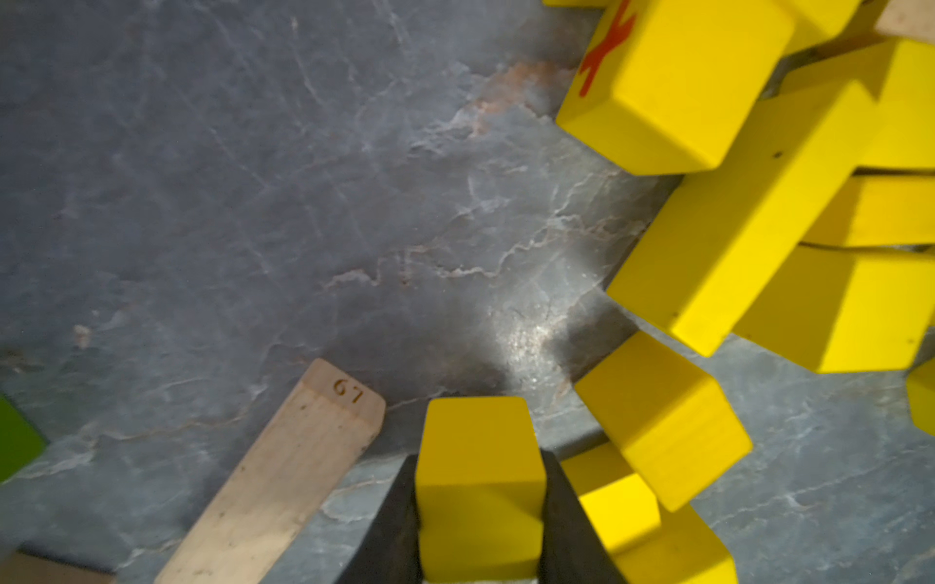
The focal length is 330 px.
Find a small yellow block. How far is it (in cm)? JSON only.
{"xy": [660, 408], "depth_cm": 8.5}
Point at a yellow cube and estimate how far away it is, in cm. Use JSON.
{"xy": [482, 469], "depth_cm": 7.7}
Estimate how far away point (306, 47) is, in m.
0.08
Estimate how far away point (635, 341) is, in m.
0.11
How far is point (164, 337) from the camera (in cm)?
9.0
